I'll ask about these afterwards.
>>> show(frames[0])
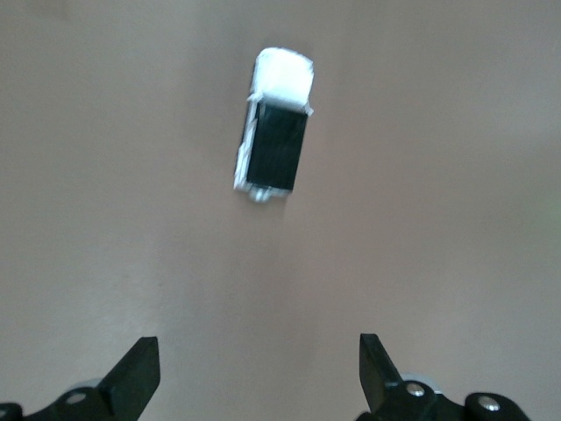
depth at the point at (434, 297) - 0.421 m.
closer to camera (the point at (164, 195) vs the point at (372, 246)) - The point at (164, 195).
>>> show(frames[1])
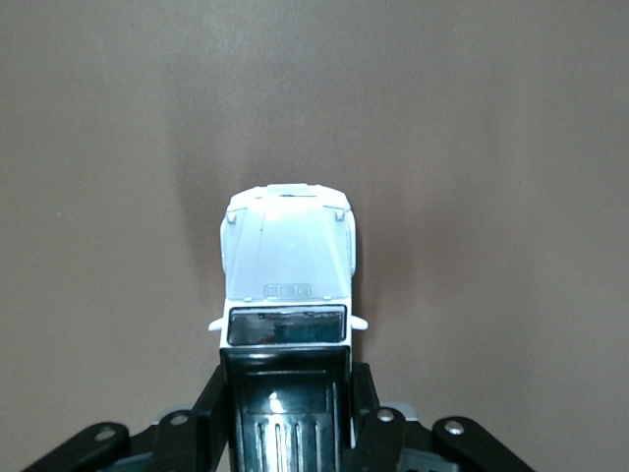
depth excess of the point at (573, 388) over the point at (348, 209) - 0.025 m.
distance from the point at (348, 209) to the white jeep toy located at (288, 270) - 0.036 m.
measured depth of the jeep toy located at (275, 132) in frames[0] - 0.301 m.
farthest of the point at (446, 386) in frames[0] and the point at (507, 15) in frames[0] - The point at (446, 386) in frames[0].
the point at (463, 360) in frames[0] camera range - 0.455 m.
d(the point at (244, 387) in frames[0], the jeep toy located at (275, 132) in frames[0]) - 0.282 m.
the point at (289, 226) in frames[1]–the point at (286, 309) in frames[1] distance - 0.030 m.
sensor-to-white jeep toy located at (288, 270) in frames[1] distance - 0.139 m.
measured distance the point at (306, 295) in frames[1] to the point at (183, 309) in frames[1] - 0.068 m.
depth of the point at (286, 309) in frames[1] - 0.135 m.
